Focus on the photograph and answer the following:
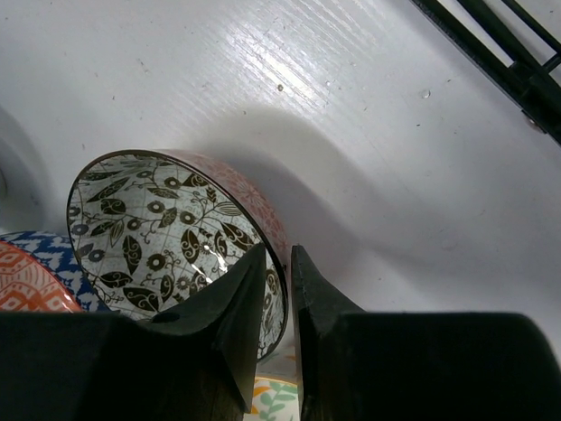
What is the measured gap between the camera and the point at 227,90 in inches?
6.80

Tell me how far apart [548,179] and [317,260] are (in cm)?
11.3

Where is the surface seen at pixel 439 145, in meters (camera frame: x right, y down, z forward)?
(0.067, -0.028, 0.147)

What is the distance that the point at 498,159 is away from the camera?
141 mm

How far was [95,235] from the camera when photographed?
7.29 inches

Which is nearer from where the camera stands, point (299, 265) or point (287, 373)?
point (299, 265)

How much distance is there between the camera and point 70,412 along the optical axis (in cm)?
2.9

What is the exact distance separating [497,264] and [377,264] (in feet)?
0.181

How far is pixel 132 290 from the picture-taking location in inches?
7.91

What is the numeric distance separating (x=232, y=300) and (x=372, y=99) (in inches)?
4.17

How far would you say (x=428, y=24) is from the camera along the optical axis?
0.427 feet

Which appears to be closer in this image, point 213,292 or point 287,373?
point 213,292

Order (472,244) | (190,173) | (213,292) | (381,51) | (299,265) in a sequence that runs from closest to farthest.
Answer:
(213,292)
(299,265)
(381,51)
(472,244)
(190,173)

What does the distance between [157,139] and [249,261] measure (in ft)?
0.384

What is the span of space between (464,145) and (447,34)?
0.044 meters

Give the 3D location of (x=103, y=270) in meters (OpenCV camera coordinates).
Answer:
(-0.095, 0.032, 0.193)

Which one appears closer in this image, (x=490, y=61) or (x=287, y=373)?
(x=490, y=61)

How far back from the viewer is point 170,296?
0.688ft

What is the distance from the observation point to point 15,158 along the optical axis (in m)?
0.259

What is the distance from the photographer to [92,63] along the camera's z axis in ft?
0.642

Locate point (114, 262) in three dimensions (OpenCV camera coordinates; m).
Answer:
(-0.091, 0.028, 0.196)

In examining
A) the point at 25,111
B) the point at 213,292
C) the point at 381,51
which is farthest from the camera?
the point at 25,111

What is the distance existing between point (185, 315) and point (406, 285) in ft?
0.456
